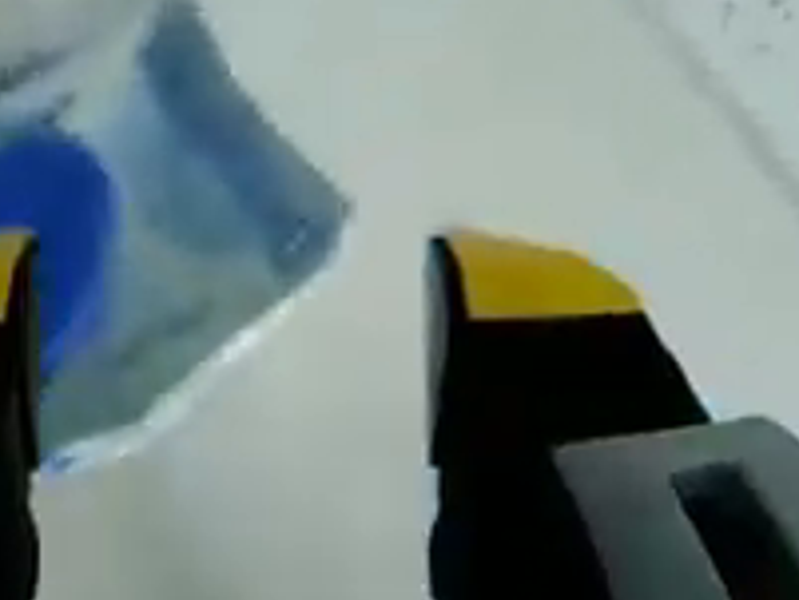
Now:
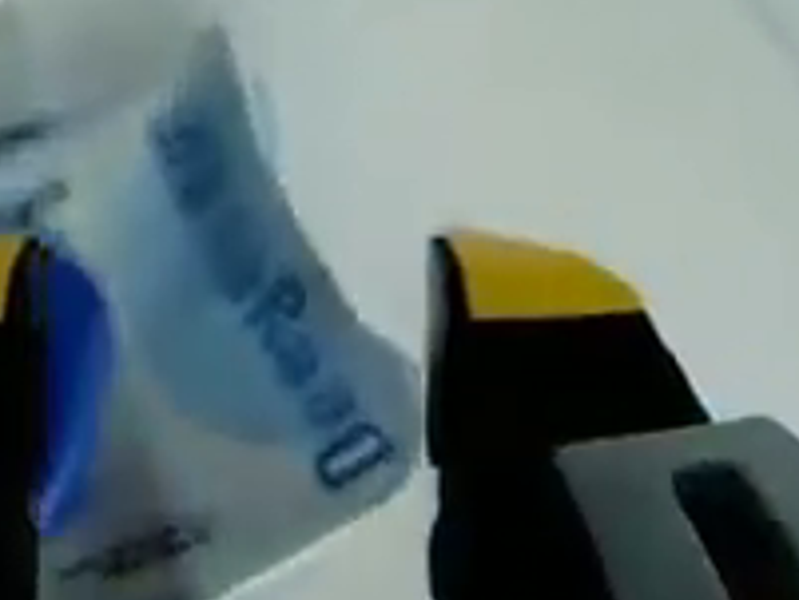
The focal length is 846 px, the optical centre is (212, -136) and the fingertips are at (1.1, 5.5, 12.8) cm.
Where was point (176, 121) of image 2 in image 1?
[154, 41]
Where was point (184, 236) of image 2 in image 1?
[165, 118]
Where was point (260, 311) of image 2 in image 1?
[224, 160]
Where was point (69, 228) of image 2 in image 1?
[78, 129]
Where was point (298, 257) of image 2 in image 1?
[249, 121]
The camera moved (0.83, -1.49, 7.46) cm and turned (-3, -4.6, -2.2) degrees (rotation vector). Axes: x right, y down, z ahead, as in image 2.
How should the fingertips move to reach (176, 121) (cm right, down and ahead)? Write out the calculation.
In image 1: (154, 41)
Lens distortion: small
Without the rotation = (154, 41) rotated by (3, 4.6, 2.2) degrees = (216, -6)
Disparity in y = -6 - 121 = -127 px
Pixels from centre = -6 - (-136) = 130 px
Depth = (focal length × move down - pixels from centre × move ahead) / disparity = (846 × (-1.49) - 130 × 7.46) / (-127) = (-1260.54 - 969.8) / (-127) = -2230.34 / (-127) = 17.6 cm
Right of the camera ≈ -0.8 cm
Down from the camera ≈ 5.5 cm
Offset = (right, down, depth) - fingertips = (-0.8, 5.5, 17.6) - (1.1, 5.5, 12.8) = (-1.9, 0.0, 4.8) cm
Between the fingers? no
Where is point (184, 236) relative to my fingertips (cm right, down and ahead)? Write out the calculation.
In image 1: (165, 118)
Lens distortion: too large to triangulate
Depth ≈ 15.2 cm
Right of the camera ≈ -0.5 cm
Down from the camera ≈ 7.2 cm
Offset = (right, down, depth) - fingertips = (-0.5, 7.2, 15.2) - (1.1, 5.5, 12.8) = (-1.6, 1.7, 2.4) cm
Between the fingers? no
